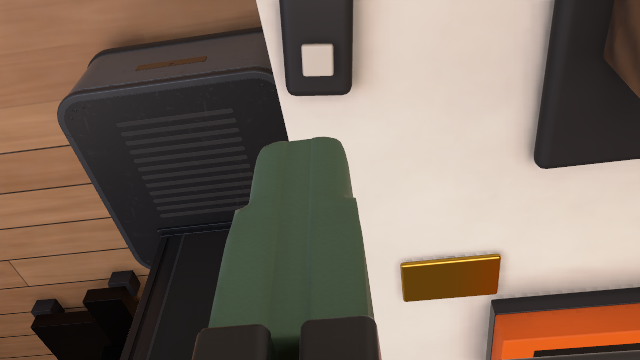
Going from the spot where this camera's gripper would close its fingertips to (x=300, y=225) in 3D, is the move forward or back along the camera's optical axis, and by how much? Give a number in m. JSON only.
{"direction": "back", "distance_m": 0.034}

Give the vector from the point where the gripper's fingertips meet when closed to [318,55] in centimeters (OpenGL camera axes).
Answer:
(0.1, 8.3, -19.3)

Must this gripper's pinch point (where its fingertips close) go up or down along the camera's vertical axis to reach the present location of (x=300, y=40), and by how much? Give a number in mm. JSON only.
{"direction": "up", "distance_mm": 92}

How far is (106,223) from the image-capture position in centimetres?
151.3

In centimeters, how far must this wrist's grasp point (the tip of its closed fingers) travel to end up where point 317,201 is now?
3.1

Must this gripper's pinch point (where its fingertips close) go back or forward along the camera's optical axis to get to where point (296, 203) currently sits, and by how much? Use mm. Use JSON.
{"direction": "back", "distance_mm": 29}

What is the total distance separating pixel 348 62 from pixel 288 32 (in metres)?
0.043

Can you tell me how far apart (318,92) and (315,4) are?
6.0 centimetres

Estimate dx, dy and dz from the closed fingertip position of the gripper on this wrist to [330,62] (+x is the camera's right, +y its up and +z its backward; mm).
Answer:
(9, 79, -196)

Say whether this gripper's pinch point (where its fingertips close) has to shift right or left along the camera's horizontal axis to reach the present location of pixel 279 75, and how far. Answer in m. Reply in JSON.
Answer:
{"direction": "left", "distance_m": 0.026}

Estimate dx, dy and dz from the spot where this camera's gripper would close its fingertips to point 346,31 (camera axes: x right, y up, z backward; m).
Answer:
(0.018, 0.096, -0.188)

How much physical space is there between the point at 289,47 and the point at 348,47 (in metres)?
0.037

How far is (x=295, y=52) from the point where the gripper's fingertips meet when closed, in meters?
0.215

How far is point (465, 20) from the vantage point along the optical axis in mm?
328

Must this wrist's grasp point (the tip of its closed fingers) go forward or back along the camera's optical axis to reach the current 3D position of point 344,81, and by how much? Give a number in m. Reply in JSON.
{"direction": "forward", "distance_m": 0.210}

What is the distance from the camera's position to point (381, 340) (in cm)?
55.5

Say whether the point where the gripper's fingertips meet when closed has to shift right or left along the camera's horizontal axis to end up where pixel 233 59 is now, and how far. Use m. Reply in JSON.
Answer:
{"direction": "left", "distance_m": 0.159}

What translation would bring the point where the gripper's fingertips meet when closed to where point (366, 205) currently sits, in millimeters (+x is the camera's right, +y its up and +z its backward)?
(40, -16, -299)

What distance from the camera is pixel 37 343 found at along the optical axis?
1914mm

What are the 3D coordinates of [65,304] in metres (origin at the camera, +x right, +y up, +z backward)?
(-0.866, -0.424, -1.762)
